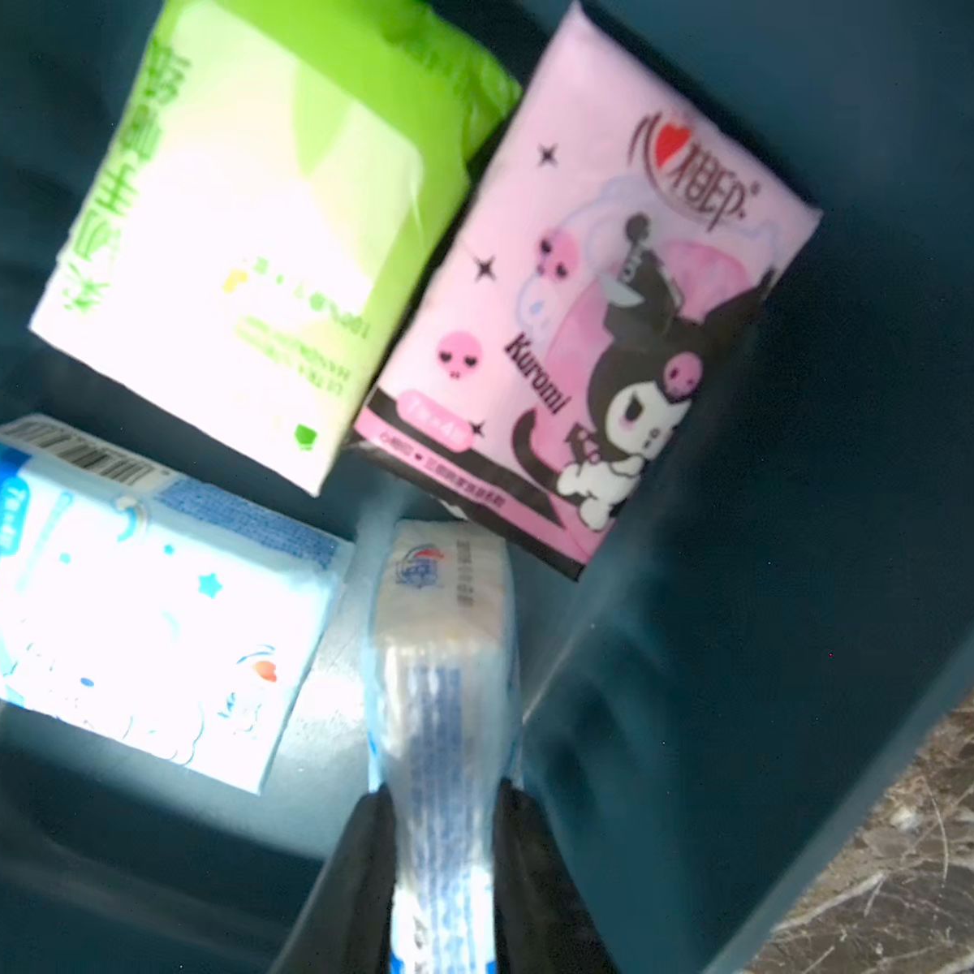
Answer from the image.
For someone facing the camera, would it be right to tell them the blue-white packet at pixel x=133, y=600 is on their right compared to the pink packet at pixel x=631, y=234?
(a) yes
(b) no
a
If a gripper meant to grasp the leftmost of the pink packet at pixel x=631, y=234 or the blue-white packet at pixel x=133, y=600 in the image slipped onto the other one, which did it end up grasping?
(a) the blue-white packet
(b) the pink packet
b
